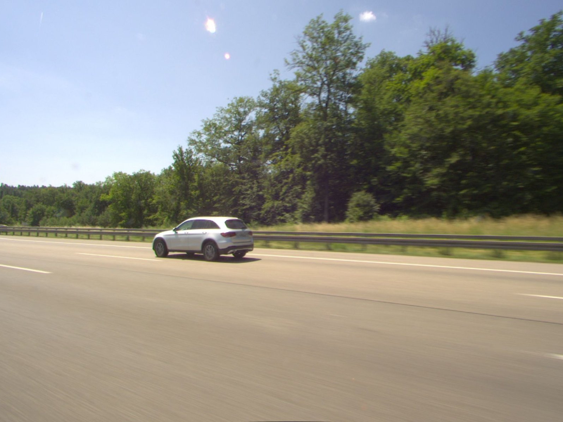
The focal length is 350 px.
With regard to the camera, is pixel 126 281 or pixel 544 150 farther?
pixel 544 150

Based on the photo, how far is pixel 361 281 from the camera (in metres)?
8.71

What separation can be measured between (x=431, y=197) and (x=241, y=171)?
37491 millimetres

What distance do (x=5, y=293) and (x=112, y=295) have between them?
236 centimetres

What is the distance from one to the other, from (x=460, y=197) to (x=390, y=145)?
914cm

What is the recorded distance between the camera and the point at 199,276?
964 cm

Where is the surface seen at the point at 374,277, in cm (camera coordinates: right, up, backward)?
(259, -178, -956)

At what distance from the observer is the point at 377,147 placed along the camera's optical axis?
37268 millimetres

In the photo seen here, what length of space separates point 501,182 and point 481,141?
147 inches

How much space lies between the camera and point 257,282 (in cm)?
864

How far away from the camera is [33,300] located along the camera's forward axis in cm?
673

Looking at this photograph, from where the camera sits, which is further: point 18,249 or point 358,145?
point 358,145

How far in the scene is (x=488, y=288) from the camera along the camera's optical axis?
789cm

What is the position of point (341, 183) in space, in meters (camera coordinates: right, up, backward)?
(7.08, 3.15, -40.84)

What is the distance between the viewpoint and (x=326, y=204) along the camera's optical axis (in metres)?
40.7

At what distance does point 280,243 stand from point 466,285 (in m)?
16.1

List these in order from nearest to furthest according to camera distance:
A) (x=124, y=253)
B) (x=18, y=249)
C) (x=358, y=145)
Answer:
(x=124, y=253)
(x=18, y=249)
(x=358, y=145)

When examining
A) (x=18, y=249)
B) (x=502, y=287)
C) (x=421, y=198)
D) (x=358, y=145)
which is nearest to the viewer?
(x=502, y=287)

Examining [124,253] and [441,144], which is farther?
[441,144]

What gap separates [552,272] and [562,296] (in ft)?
14.4

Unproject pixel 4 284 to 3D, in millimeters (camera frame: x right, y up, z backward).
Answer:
(-6655, -1701, -8418)

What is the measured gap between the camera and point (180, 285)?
8285 mm

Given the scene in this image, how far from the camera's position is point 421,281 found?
885cm
